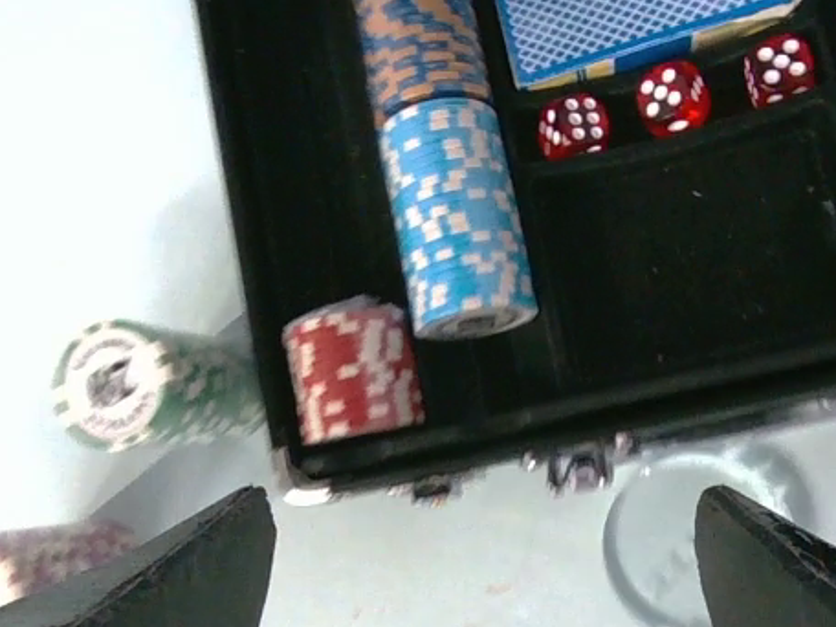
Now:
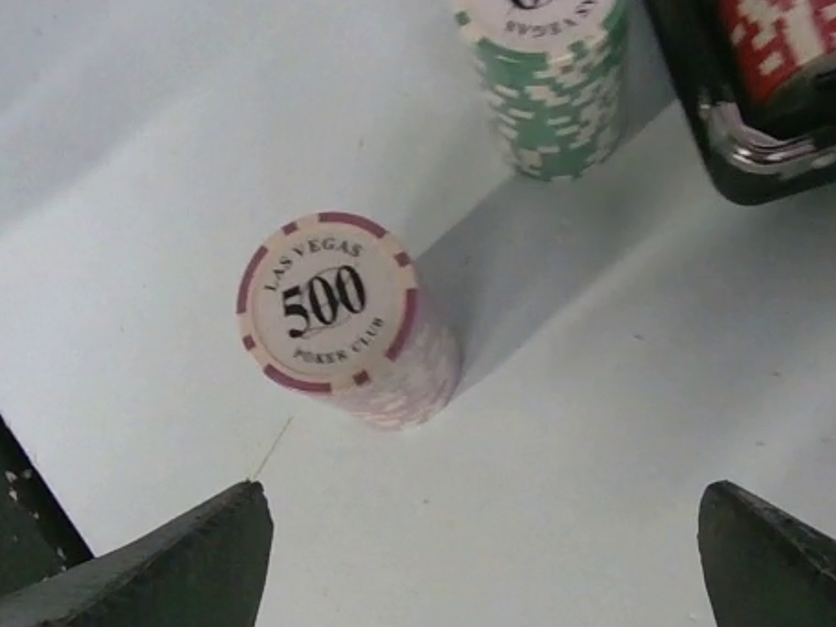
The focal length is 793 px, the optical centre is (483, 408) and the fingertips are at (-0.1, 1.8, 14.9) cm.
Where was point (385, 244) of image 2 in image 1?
[5, 567]
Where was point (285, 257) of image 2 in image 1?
out of view
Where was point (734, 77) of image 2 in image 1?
[291, 433]
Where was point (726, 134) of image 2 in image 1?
[284, 472]
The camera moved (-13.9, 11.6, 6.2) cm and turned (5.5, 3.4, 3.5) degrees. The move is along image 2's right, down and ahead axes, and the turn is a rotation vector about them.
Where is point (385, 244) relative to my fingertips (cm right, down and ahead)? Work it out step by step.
In image 1: (5, 567)
Lens distortion: small
Corrected for the turn = (5, 567) rotated by (-5.5, -3.4, -3.5) degrees = (-62, 689)
Shift in x = -62 - 385 = -447 px
Pixels from centre = -62 - 483 = -545 px
Depth = (focal length * move right - pixels from centre * move ahead) / shift = (793 * (-13.9) - (-545) * 6.2) / (-447) = (-11022.7 - (-3379)) / (-447) = -7643.7 / (-447) = 17.1 cm
Right of the camera = (x - centre x) * depth / focal length = (385 - 483) * 17.1 / 793 = -2.1 cm
Down from the camera = (y - centre y) * depth / focal length = (244 - 408) * 17.1 / 793 = -3.5 cm
Offset = (right, down, depth) - fingertips = (-2.1, -3.5, 17.1) - (-0.1, 1.8, 14.9) = (-2.0, -5.3, 2.2) cm
Between the fingers? no
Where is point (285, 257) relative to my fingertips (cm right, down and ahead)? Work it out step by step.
In image 1: out of view, so can't triangulate
Depth: about 17.0 cm
Right of the camera = (x - centre x) * depth / focal length = (285 - 483) * 17.0 / 793 = -4.2 cm
Down from the camera = (y - centre y) * depth / focal length = (257 - 408) * 17.0 / 793 = -3.2 cm
Offset = (right, down, depth) - fingertips = (-4.2, -3.2, 17.0) - (-0.1, 1.8, 14.9) = (-4.1, -5.0, 2.1) cm
Between the fingers? no
